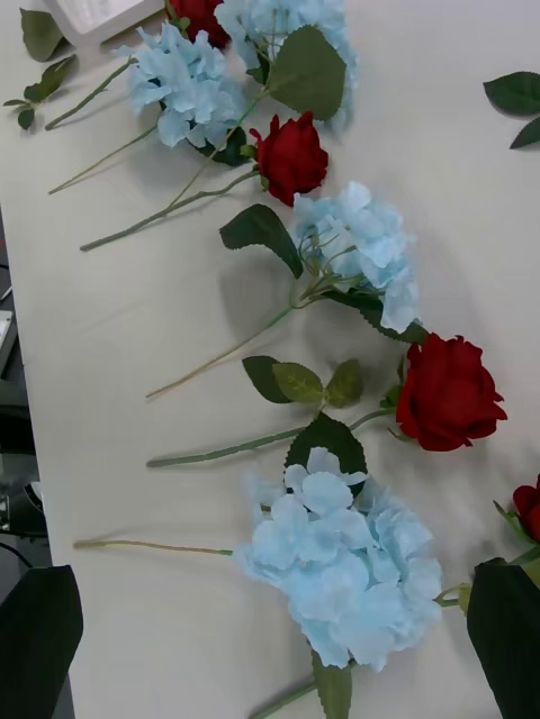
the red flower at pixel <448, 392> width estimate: 7.4 cm.
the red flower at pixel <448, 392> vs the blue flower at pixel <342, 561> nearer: The blue flower.
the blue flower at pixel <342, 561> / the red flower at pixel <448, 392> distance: 14.1 cm.
